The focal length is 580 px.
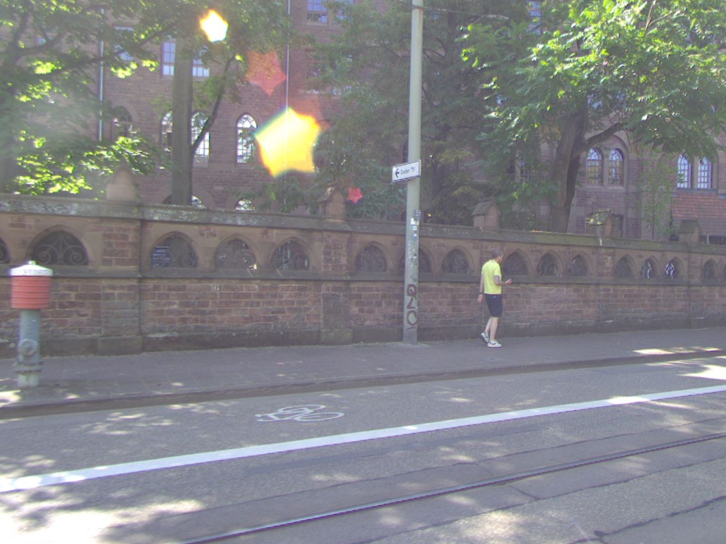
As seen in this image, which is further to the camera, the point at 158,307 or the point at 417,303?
the point at 417,303

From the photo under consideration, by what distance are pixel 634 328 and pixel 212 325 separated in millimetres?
9630

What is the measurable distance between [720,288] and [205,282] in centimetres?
1427

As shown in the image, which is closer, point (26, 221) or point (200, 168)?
point (26, 221)

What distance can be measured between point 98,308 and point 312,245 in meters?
3.52

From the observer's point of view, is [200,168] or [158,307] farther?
[200,168]

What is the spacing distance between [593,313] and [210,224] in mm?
9028

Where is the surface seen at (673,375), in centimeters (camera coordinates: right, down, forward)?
(460, 147, 825)

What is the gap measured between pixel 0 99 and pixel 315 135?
5749 millimetres

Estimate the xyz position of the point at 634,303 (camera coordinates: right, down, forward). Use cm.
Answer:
(692, 77, 1426)

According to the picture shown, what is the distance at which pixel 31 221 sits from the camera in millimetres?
8658

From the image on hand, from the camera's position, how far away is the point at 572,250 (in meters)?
13.4

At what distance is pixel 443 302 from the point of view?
11.7m

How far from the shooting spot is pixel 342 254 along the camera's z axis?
1066cm

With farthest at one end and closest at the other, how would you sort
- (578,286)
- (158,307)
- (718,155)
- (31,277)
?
(718,155) > (578,286) > (158,307) > (31,277)

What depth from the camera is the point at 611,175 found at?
1221 inches

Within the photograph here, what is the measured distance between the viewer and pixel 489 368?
29.2 ft

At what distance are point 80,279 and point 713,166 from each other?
108 ft

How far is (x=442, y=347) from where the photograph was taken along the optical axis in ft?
33.6

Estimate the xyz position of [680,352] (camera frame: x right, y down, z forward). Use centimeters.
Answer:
(629, 152, 1100)

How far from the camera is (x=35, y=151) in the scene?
10246mm

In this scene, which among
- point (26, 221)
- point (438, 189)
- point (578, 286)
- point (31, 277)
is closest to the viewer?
point (31, 277)

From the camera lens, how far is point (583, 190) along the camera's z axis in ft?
101
